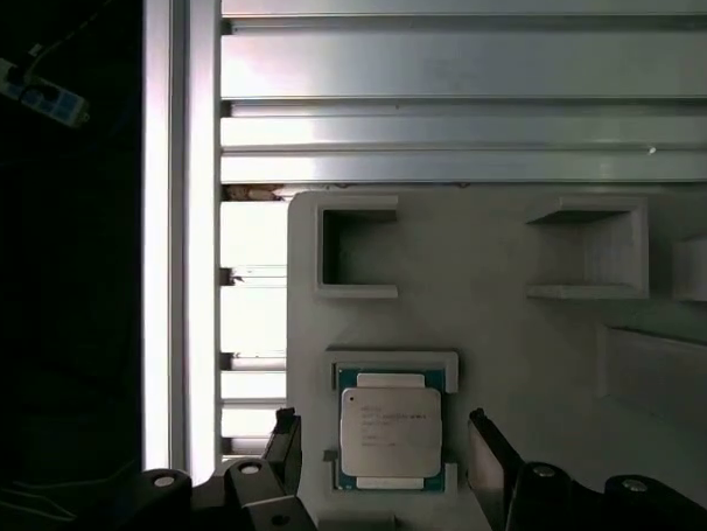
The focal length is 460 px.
How far does the camera sit from the point at 160,130? No need to be exact.
22 cm

Measure the matt grey plastic tray at 510,335 to the point at 330,386, straight line. No need to be exact.
8 cm

Does the gap between the lens and the pale silvery square chip at 390,432 exceed 30 cm? Write 1 for yes and 0 for no.
0

How far back from the lens is the bright vertical rail at 177,217? No need to be exact.
22 cm

What's the z-distance of the ribbed silver aluminium tabletop at 452,78 from the camera? No need to be exact.
22 cm

